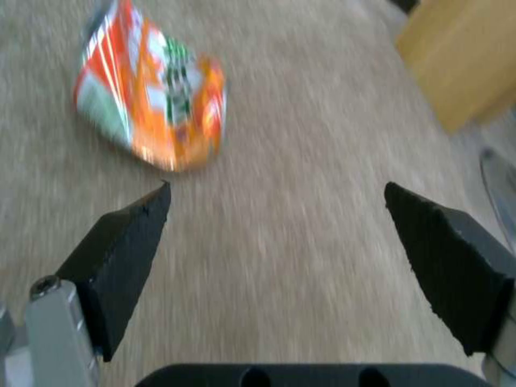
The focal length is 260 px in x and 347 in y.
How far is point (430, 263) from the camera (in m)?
0.09
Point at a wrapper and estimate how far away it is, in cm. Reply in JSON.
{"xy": [153, 95], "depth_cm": 18.4}
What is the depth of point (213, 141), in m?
0.19
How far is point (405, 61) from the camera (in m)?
0.67
